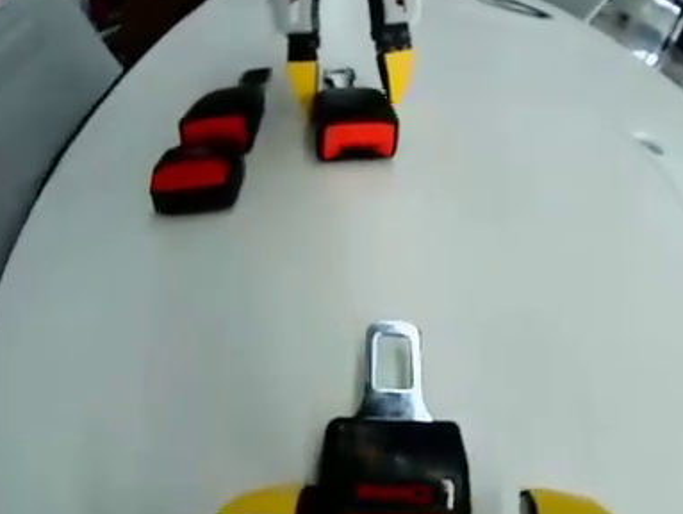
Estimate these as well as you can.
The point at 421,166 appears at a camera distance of 24.1 cm.
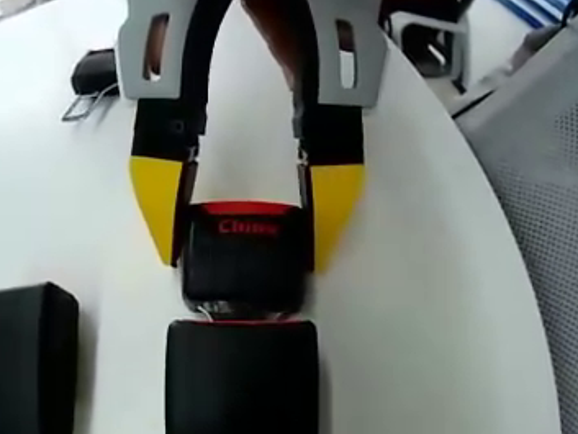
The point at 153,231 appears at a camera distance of 13.3 cm.
